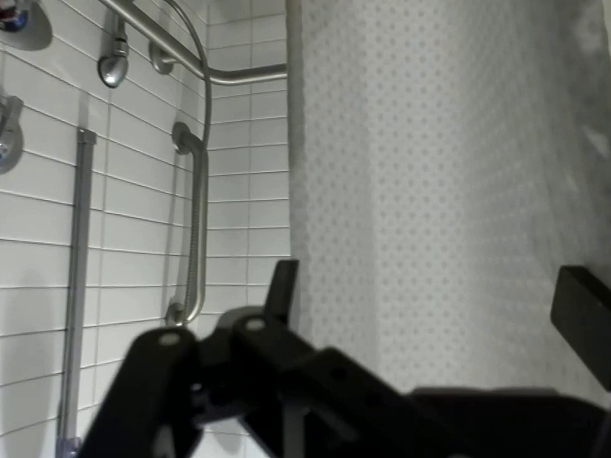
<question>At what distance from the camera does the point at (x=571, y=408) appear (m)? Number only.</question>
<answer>0.086</answer>
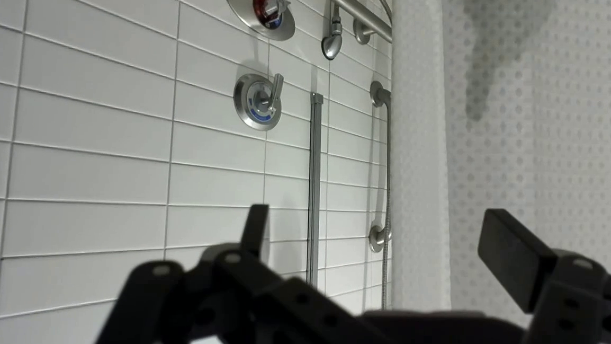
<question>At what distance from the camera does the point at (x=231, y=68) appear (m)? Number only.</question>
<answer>0.793</answer>
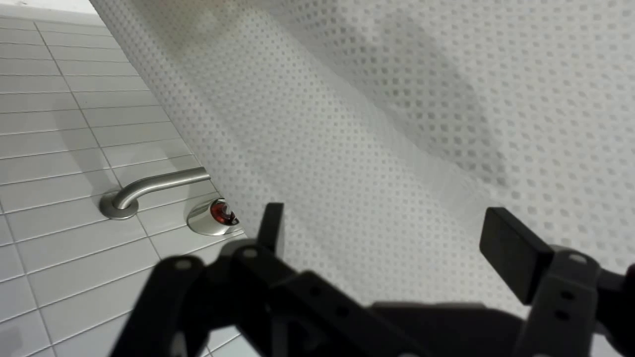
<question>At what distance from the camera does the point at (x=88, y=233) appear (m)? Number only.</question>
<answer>0.797</answer>
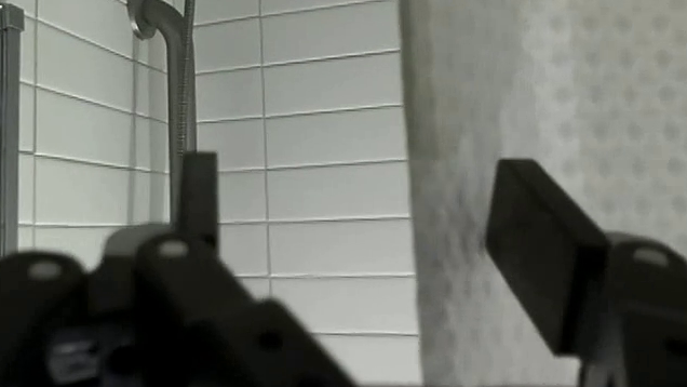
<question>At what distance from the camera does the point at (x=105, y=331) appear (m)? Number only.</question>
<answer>0.110</answer>
